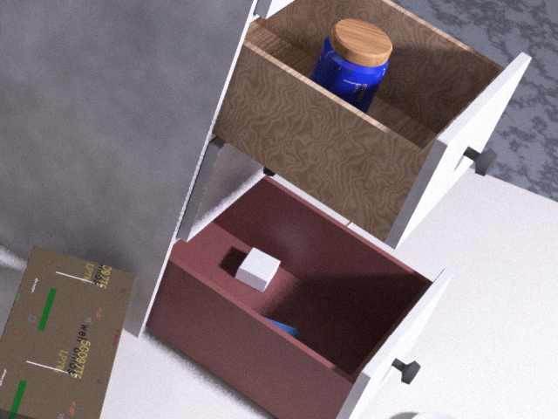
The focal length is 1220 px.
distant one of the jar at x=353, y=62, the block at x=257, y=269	the block
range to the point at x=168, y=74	45 inches
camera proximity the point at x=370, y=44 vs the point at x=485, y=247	the point at x=370, y=44
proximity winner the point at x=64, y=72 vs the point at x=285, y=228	the point at x=64, y=72
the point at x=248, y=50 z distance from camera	44 inches
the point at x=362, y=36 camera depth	46 inches
